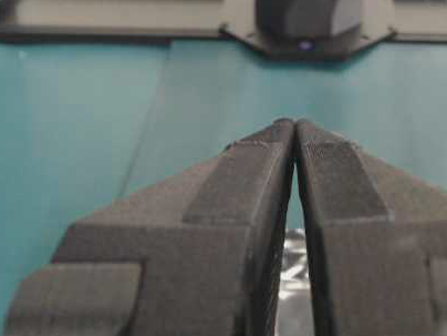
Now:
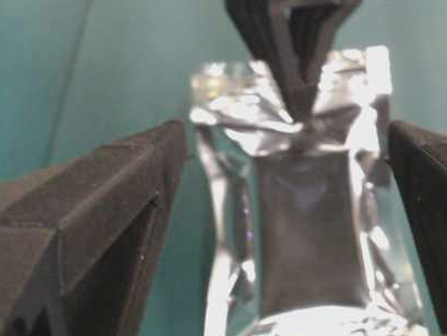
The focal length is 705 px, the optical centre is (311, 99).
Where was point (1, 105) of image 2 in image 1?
[51, 231]
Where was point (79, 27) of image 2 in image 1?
[124, 168]
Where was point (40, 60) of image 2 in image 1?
[88, 194]
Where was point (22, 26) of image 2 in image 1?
[74, 165]
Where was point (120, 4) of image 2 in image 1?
[162, 150]
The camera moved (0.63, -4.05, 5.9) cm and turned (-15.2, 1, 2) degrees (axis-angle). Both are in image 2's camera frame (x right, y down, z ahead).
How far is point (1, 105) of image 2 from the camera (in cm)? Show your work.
In image 1: (51, 231)
Lens distortion: small
Without the rotation = (51, 231) rotated by (15.2, -1, -2) degrees = (43, 52)
Parallax in y = 52 - 105 = -53 px
Pixels from centre = 52 - 99 = -47 px
Depth = (focal length × move down - pixels from centre × move ahead) / parallax = (705 × (-4.05) - (-47) × 5.9) / (-53) = (-2855.25 - (-277.3)) / (-53) = -2577.95 / (-53) = 48.6 cm
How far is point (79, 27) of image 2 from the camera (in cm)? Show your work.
In image 1: (124, 168)
Lens distortion: small
Without the rotation = (124, 168) rotated by (15.2, -1, -2) degrees = (108, -14)
Parallax in y = -14 - 27 = -41 px
Pixels from centre = -14 - 99 = -113 px
Depth = (focal length × move down - pixels from centre × move ahead) / parallax = (705 × (-4.05) - (-113) × 5.9) / (-41) = (-2855.25 - (-666.7)) / (-41) = -2188.55 / (-41) = 53.4 cm
